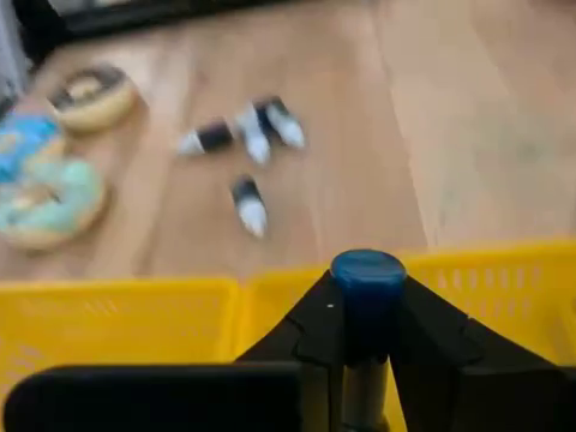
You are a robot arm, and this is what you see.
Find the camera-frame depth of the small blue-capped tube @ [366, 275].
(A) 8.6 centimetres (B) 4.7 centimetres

A

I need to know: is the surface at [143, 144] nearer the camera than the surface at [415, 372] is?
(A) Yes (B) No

B

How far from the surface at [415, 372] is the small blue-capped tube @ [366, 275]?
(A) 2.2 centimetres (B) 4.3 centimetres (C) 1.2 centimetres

A

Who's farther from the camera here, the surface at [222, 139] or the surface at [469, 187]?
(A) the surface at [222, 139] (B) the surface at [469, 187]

A

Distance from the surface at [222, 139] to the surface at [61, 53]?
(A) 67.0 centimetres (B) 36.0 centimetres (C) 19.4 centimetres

B

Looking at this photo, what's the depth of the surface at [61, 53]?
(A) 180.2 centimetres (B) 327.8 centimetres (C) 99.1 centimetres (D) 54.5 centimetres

D

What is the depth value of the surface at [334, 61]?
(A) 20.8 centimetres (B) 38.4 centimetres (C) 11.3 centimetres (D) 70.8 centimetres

B

